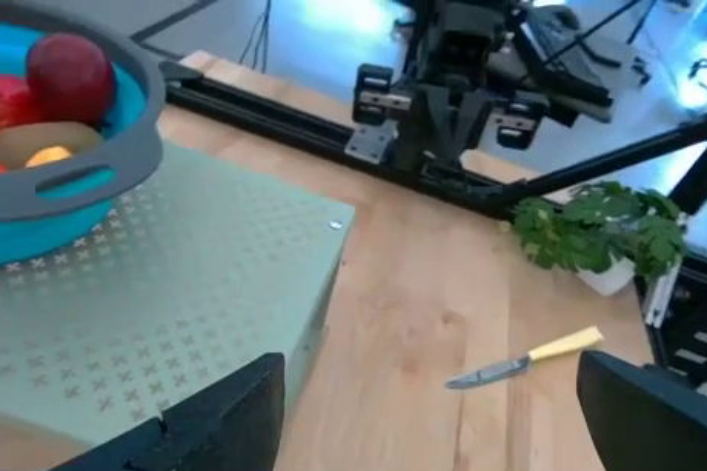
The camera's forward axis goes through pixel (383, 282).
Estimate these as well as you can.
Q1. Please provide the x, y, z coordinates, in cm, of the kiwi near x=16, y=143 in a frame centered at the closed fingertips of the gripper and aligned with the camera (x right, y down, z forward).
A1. (-20.3, -9.2, 14.9)

